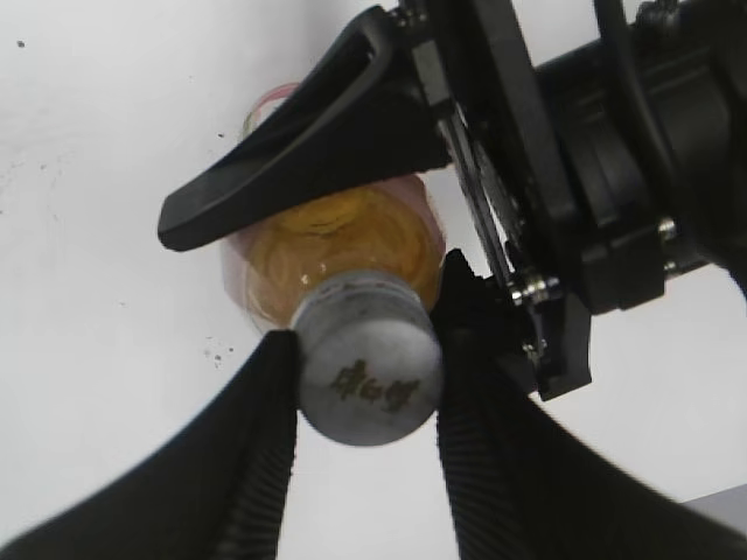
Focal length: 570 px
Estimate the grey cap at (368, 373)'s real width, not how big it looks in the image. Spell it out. Three centimetres
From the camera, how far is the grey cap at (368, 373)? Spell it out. Eleven centimetres
